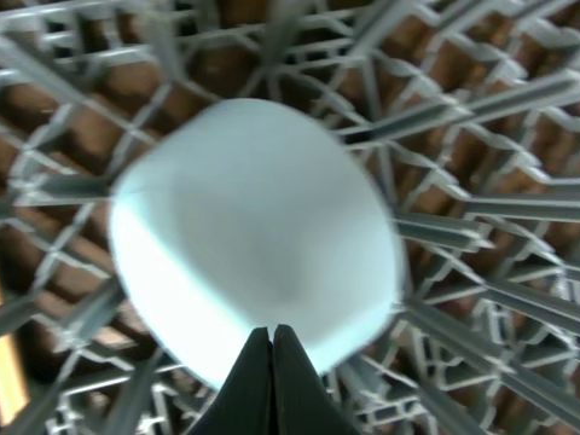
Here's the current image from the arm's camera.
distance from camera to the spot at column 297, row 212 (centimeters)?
13.7 centimeters or so.
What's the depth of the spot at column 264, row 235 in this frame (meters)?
That's 0.137 meters.
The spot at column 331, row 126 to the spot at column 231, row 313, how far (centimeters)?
I get 13.3 centimeters.
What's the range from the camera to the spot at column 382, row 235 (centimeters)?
About 14.1 centimeters from the camera.
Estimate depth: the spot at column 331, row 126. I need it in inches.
9.0 inches, roughly.
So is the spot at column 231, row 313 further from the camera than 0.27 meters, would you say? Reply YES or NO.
NO
